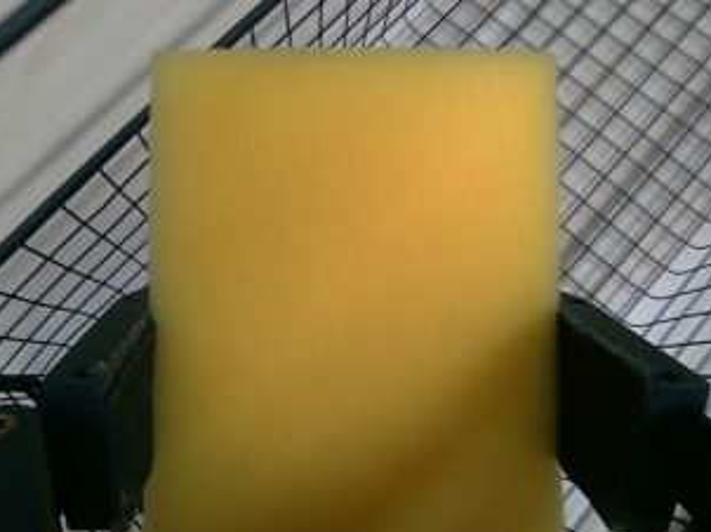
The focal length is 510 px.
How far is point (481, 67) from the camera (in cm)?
7.5
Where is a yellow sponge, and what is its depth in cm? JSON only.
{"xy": [354, 165], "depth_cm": 7.6}
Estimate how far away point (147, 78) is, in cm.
20.4
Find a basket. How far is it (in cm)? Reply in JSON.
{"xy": [681, 76], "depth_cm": 20.4}
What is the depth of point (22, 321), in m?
0.19
